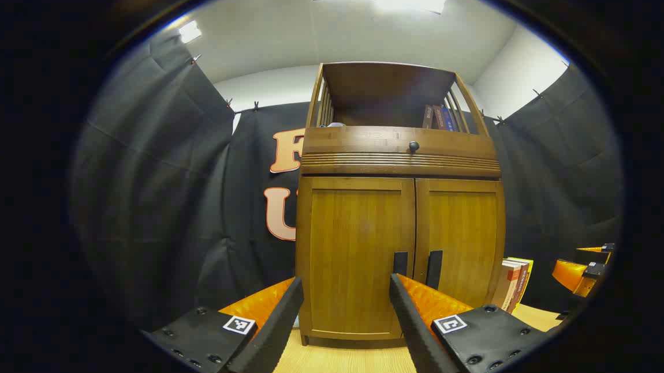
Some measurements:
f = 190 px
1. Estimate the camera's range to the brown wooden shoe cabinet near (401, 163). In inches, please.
16.8
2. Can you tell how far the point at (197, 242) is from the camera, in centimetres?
71.0
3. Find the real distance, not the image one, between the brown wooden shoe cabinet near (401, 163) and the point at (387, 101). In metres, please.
0.605
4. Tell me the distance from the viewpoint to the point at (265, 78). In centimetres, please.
173.1
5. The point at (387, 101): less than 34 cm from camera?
No.
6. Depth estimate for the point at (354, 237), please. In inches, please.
15.9
